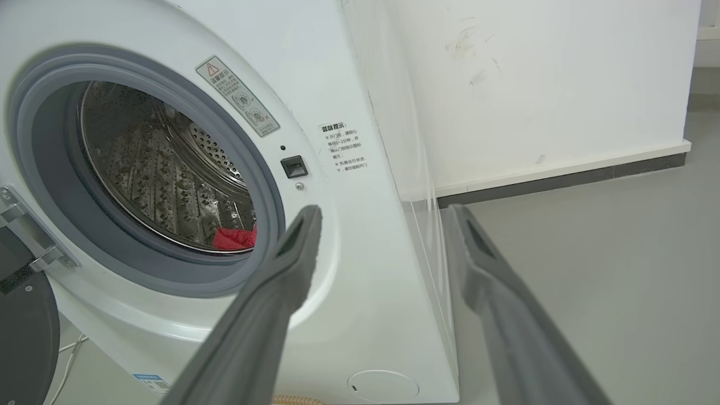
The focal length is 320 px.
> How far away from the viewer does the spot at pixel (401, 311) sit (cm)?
~40.6 cm.
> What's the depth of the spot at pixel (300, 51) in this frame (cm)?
~25.2 cm.
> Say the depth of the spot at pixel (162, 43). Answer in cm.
~28.5 cm.
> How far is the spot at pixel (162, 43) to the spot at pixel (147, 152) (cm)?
~50.7 cm.
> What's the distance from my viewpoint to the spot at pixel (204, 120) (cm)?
~31.7 cm.
